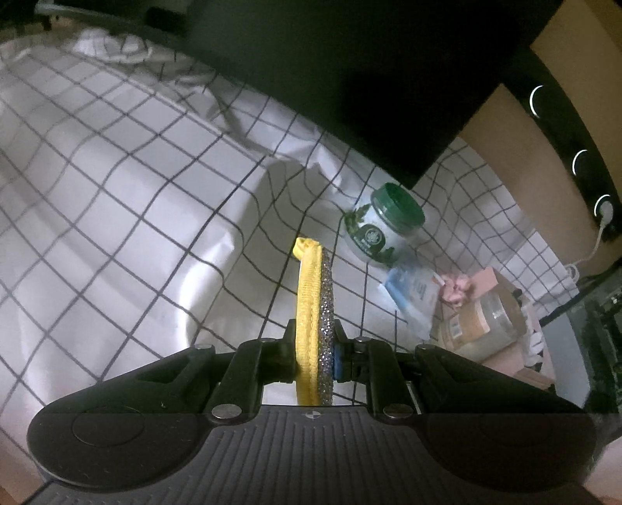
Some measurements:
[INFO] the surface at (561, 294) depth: 50 cm
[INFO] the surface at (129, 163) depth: 20 cm
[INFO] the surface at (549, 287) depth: 51 cm
